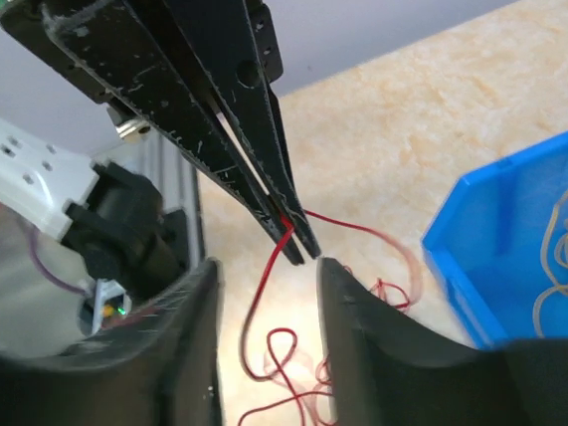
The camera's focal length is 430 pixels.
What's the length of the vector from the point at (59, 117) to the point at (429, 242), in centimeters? 57.7
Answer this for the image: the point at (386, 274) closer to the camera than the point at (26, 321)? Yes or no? Yes
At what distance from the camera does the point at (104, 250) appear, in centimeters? 37.2
